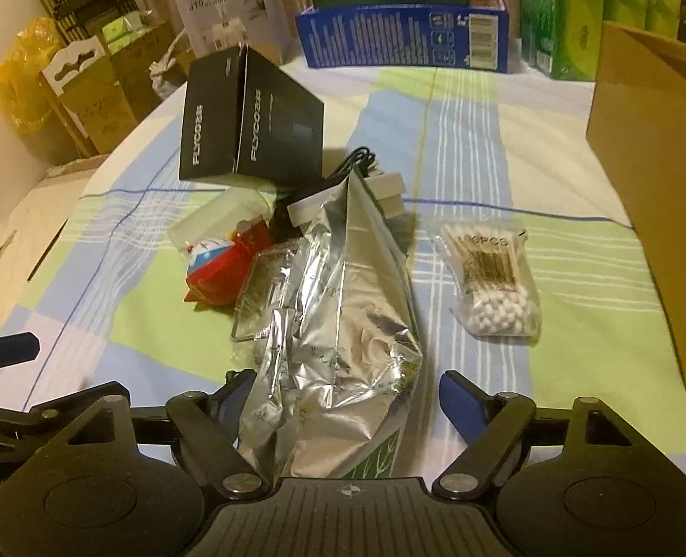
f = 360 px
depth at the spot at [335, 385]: 0.12 metres
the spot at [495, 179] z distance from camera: 0.27 metres
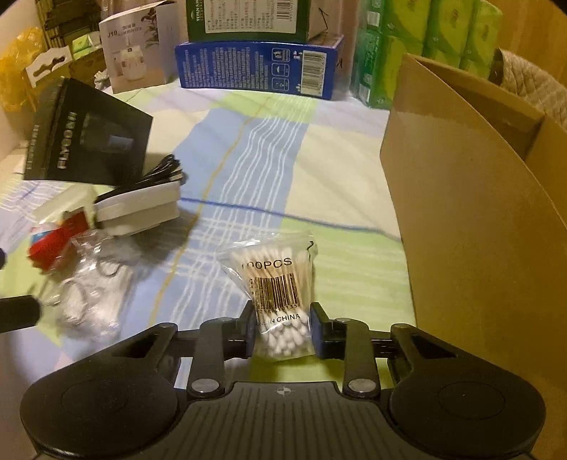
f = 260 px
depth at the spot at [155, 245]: 0.20 metres
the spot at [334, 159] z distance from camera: 0.28 metres
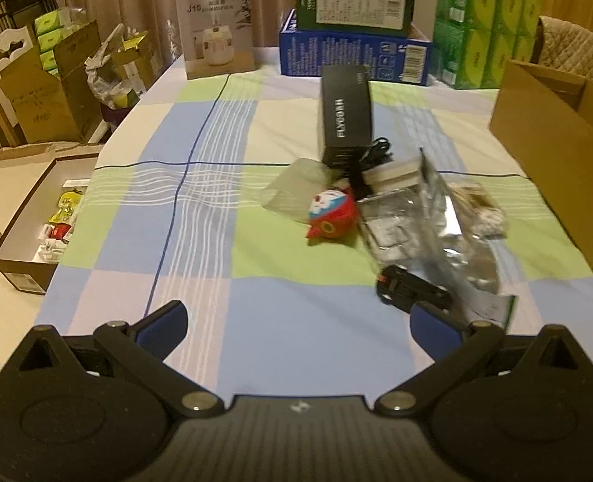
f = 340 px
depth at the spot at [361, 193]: 0.34 metres
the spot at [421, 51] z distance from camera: 0.51 metres
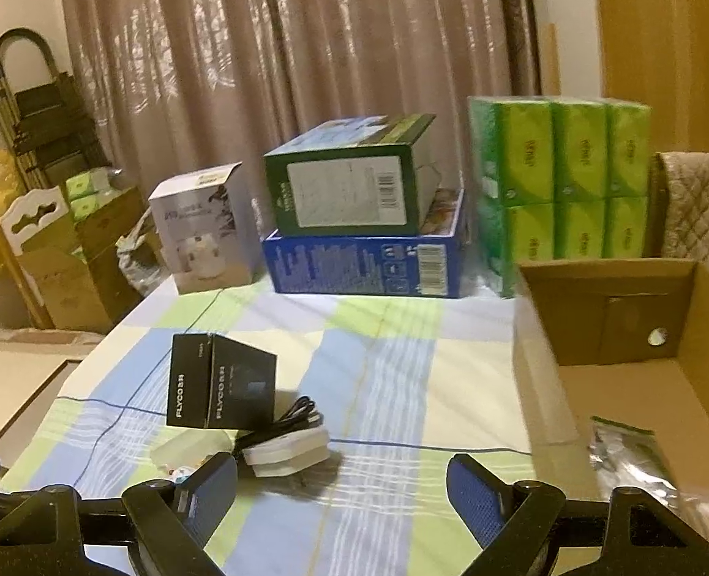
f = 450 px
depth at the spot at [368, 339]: 0.56 metres
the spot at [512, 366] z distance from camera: 0.48 metres
